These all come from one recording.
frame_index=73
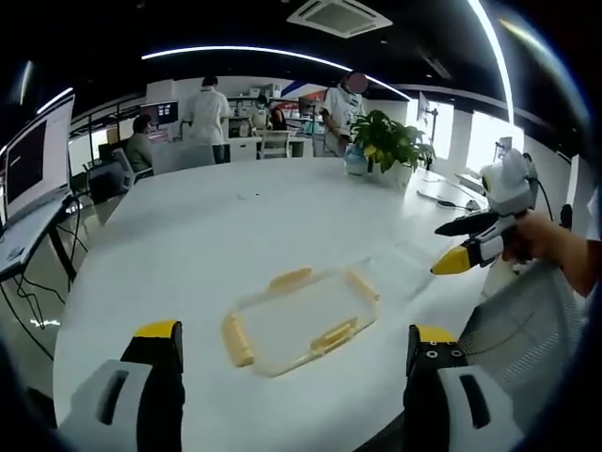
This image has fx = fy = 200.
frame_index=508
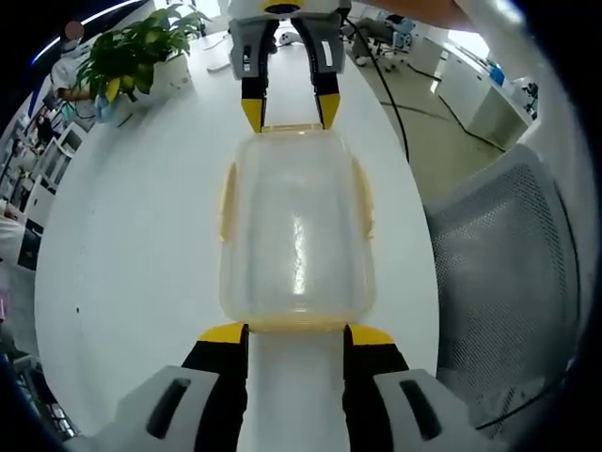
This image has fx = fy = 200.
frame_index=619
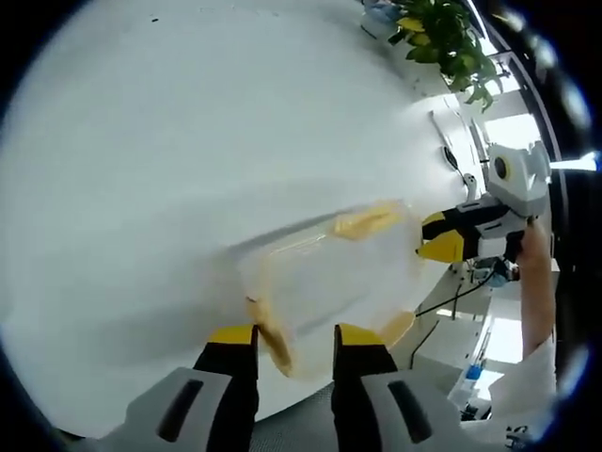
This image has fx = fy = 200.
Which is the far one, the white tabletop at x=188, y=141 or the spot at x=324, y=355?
The spot at x=324, y=355 is the more distant one.
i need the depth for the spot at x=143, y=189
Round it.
Roughly 13 centimeters from the viewpoint.
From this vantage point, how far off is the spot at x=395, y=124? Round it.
It's 30 centimeters away.
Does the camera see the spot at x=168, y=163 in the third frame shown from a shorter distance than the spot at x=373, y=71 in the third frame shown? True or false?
true
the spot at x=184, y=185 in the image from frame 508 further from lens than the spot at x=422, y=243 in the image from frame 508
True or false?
true
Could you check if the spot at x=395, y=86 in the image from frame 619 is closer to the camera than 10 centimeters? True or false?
false
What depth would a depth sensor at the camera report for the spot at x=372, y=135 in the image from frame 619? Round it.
Approximately 26 centimeters.
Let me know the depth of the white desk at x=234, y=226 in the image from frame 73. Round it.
The camera is 41 centimeters from the white desk at x=234, y=226 in the image from frame 73.
